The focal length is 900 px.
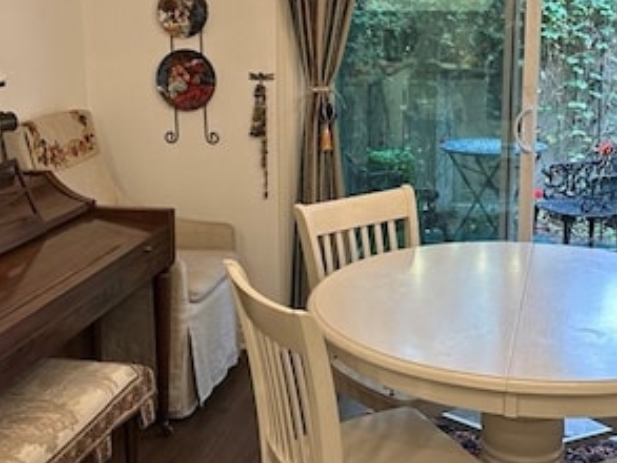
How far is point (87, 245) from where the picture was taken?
2.90 metres

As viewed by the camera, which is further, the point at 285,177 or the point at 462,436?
the point at 285,177

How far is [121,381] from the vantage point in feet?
8.49

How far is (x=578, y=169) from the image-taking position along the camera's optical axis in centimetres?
402

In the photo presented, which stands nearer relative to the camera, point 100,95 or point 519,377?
point 519,377

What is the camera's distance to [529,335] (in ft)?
7.04

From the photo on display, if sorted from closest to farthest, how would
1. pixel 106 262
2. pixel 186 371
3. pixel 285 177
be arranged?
1. pixel 106 262
2. pixel 186 371
3. pixel 285 177

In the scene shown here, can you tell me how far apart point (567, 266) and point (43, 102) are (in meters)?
2.30

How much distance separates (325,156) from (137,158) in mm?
908

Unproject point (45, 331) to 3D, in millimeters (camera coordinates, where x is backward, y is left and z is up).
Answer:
(-2395, 678, -254)

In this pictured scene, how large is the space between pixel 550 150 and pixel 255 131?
4.39ft

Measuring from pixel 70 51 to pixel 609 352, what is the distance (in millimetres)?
2855

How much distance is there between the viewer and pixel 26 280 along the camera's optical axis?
8.29ft

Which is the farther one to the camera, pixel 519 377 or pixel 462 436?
pixel 462 436

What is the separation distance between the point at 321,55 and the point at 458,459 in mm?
2176

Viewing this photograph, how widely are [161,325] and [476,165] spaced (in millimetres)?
1652

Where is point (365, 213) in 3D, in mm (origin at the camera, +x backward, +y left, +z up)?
(-3002, -191, 62)

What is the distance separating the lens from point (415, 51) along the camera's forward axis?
3.99 metres

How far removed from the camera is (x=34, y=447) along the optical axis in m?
2.23

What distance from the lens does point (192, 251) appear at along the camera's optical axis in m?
3.93

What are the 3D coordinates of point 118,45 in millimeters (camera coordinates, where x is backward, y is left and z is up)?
(-4126, 870, 859)

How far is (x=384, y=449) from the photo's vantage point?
224cm

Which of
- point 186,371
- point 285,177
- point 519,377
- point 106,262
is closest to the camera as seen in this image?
point 519,377
